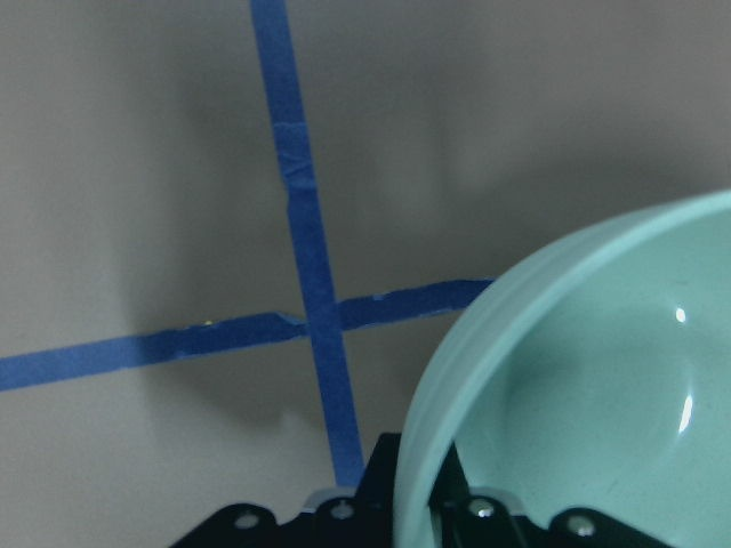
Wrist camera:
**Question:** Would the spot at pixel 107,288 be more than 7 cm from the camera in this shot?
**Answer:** yes

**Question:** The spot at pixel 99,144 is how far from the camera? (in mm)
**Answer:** approximately 155 mm

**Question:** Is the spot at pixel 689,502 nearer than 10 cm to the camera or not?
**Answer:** no

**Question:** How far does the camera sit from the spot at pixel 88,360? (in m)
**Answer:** approximately 0.166 m

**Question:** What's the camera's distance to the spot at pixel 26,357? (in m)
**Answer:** approximately 0.163 m

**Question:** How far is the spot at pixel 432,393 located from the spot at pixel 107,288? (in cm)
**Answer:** approximately 10.2 cm

